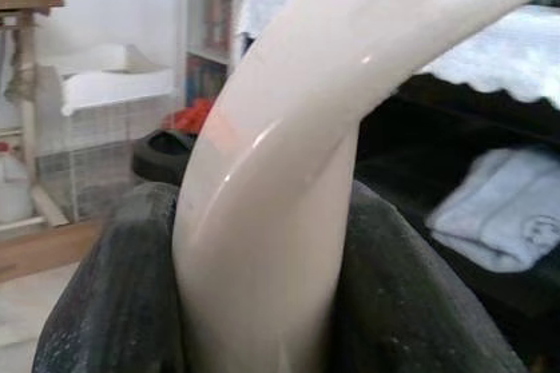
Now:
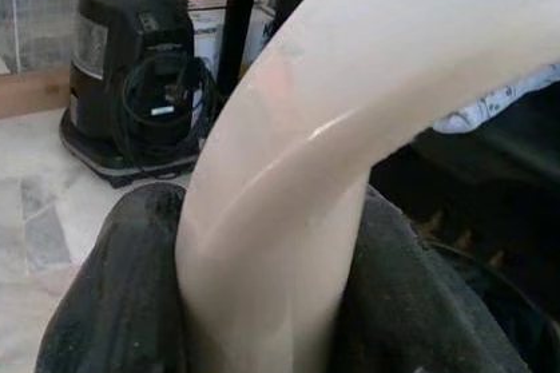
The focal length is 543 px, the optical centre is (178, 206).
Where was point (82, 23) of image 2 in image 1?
[135, 179]
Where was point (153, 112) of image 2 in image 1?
hidden
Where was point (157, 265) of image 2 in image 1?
on the gripper
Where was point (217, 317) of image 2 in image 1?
on the gripper
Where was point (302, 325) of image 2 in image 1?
on the gripper
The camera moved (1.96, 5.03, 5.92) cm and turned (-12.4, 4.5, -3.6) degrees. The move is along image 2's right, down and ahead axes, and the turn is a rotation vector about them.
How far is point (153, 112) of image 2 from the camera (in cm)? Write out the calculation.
Same point in image 1: hidden, so can't triangulate
Depth by eye ≈ 114.7 cm
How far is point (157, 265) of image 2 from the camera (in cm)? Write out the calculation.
Same point in image 1: it moves with the camera, so can't triangulate
Depth by eye ≈ 6.8 cm
